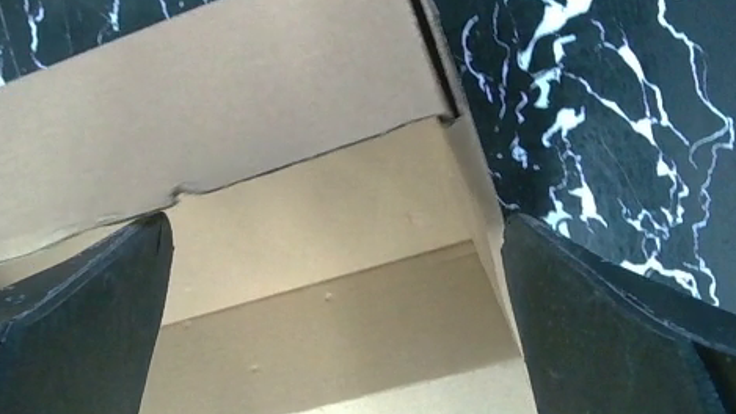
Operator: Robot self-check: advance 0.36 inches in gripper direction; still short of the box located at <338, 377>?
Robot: yep
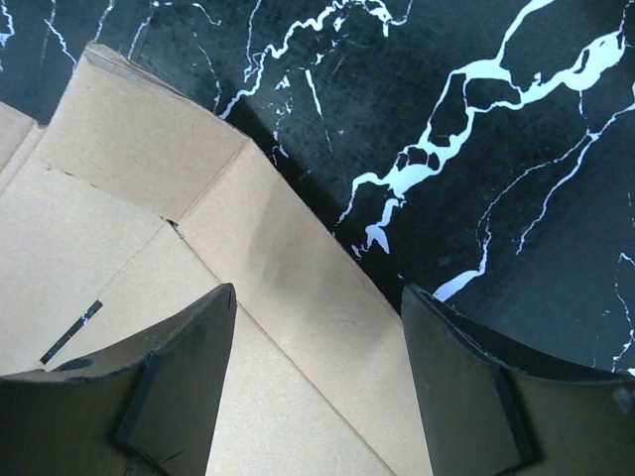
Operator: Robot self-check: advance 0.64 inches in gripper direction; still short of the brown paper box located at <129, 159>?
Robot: yep
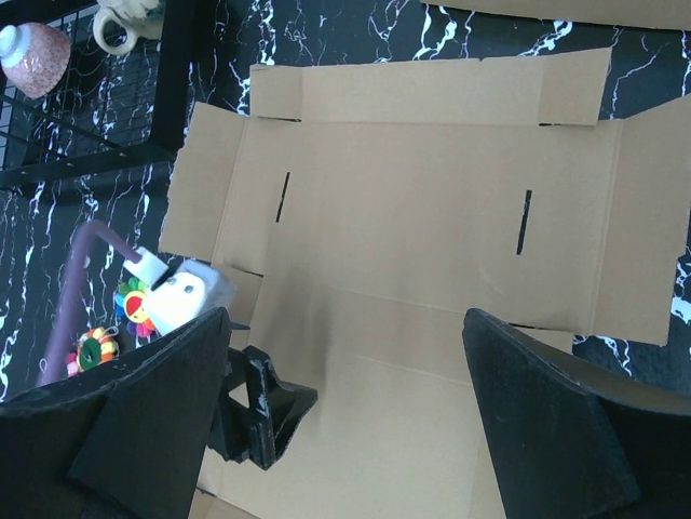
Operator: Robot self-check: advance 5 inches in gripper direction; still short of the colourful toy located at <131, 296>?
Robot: yep
